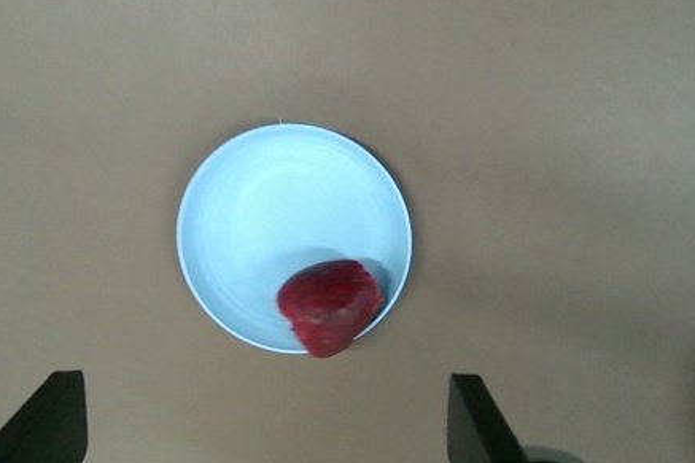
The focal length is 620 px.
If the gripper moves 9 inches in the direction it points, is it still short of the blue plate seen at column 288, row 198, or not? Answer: Yep
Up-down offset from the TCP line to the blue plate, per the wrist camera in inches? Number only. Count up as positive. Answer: 0.5
